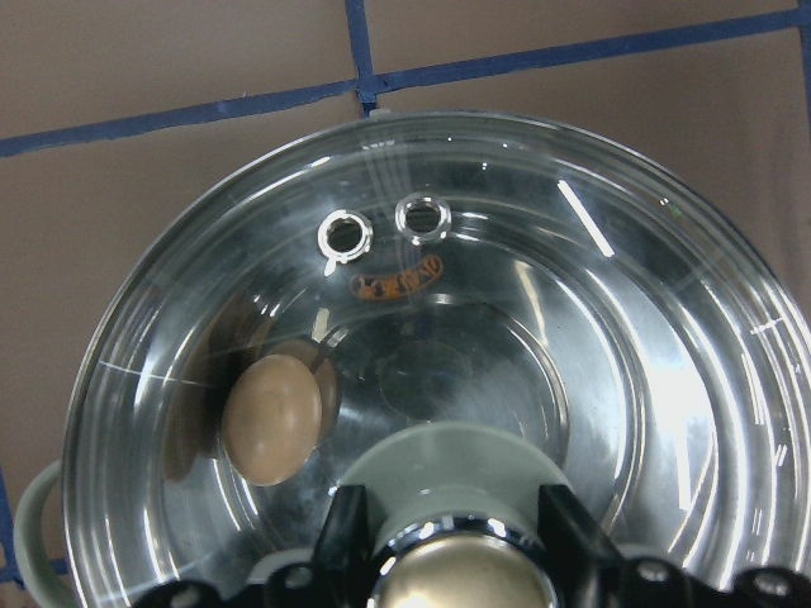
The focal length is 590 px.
What gripper opening do I need for the egg?
0.04 m.
What's the distance from my viewpoint to the egg?
0.25 m.
Please report the distance between the lens and the lid.
0.24 m.
